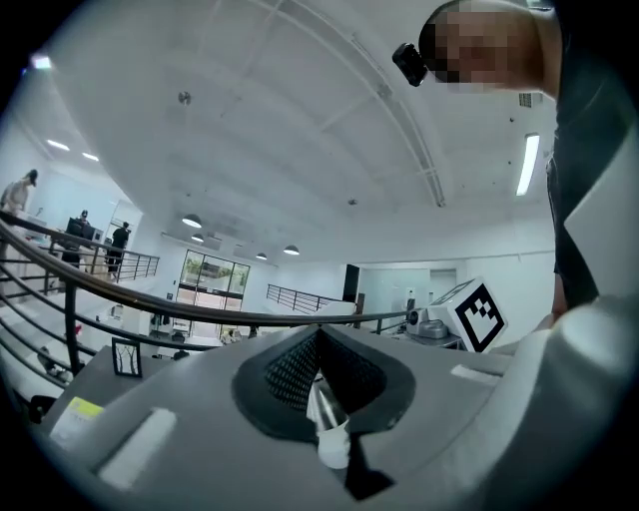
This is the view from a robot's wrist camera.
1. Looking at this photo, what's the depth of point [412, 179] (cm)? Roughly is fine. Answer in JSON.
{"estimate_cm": 267}
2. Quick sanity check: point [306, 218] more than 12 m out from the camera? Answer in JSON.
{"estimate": false}
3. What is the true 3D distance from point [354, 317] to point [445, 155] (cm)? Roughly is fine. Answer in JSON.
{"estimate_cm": 282}
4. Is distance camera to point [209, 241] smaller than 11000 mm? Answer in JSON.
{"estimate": true}
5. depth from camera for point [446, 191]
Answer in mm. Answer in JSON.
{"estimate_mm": 2402}
